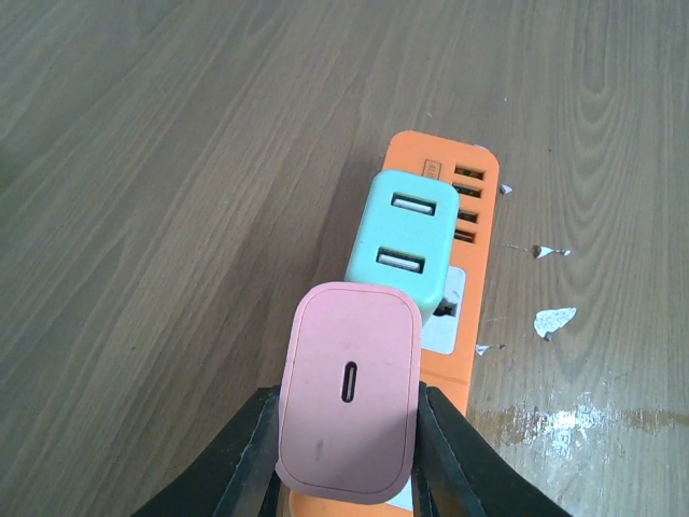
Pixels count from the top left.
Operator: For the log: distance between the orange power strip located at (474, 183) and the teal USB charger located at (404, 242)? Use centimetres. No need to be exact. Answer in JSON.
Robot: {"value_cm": 8}
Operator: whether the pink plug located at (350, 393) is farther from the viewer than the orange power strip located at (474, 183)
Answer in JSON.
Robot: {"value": false}
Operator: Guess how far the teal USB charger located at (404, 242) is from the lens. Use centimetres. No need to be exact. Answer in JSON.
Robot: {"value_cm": 11}
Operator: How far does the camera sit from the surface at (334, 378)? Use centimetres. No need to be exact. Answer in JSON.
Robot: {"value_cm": 9}
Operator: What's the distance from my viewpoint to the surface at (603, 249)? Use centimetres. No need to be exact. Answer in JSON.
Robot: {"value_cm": 20}
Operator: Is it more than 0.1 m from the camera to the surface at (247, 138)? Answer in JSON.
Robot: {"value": true}
